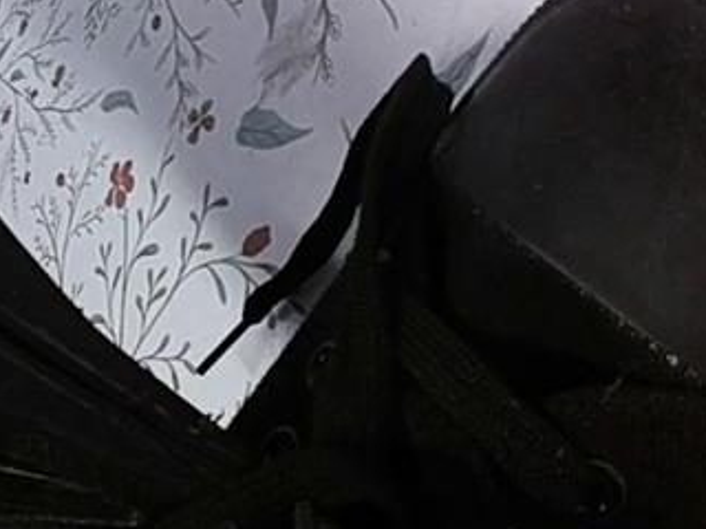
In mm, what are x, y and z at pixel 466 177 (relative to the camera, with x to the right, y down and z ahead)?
(16, -12, 105)

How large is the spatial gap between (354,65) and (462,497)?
12.6 cm

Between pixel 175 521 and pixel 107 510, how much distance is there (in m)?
0.02

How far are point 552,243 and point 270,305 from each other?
0.11m

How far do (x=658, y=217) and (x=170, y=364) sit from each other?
6.38 inches

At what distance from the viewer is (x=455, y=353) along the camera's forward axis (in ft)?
0.32

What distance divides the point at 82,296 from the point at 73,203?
0.04 metres

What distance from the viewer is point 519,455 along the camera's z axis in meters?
0.09

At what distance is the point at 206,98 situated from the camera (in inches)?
9.21

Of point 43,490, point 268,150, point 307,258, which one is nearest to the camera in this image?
point 43,490

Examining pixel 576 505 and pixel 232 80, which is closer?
pixel 576 505

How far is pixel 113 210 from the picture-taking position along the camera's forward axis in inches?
10.13

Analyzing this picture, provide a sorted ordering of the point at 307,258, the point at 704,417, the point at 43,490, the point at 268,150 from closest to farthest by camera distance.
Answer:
the point at 704,417
the point at 43,490
the point at 307,258
the point at 268,150

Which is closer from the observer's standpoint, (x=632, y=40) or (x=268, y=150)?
(x=632, y=40)

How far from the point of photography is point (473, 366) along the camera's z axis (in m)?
0.10

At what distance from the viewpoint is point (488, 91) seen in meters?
0.11

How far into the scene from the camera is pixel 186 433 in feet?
0.35

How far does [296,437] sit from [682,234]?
66mm

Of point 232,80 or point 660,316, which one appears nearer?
point 660,316

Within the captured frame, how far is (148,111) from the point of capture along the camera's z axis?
256mm

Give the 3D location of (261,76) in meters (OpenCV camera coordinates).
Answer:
(-0.027, -0.056, 0.216)

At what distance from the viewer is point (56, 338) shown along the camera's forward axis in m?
0.10

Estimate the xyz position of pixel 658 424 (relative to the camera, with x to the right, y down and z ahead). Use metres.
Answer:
(0.037, 0.020, 0.085)
